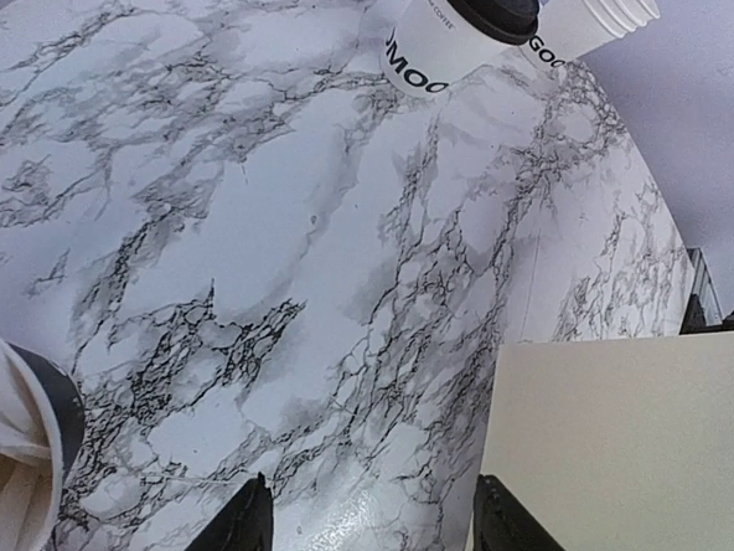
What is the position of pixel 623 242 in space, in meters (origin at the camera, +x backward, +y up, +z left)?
(-0.447, 0.041, -0.313)

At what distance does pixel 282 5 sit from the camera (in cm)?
29.2

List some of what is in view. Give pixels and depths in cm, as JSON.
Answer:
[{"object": "marble table", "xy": [274, 222], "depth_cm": 25.9}]

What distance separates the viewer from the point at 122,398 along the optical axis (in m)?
0.20

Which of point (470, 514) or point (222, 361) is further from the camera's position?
point (470, 514)

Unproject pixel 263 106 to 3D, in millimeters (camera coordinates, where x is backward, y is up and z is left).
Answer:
(-269, 117, 72)

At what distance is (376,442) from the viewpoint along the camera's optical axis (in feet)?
0.86

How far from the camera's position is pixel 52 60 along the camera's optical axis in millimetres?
204

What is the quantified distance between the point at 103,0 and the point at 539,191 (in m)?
0.42

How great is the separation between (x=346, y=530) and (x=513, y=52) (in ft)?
1.64

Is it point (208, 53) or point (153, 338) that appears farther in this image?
point (208, 53)

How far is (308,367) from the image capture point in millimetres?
251

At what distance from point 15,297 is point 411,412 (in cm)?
26.2

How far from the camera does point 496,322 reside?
0.33m

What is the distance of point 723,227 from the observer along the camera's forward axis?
21.68 inches

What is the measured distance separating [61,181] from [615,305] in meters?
0.52

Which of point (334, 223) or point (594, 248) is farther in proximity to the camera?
point (594, 248)

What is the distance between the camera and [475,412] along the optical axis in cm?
30.1
